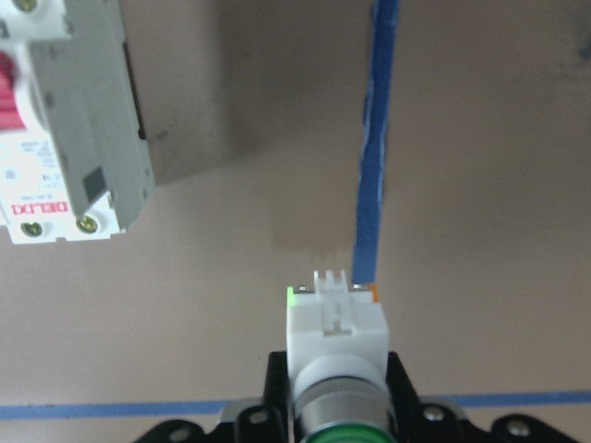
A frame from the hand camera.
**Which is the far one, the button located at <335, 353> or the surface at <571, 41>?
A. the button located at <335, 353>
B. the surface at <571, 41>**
B.

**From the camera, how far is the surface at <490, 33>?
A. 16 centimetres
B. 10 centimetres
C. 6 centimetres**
A.

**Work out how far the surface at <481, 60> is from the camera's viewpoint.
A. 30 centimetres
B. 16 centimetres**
B.

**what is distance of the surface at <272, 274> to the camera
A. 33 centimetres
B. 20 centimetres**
B.

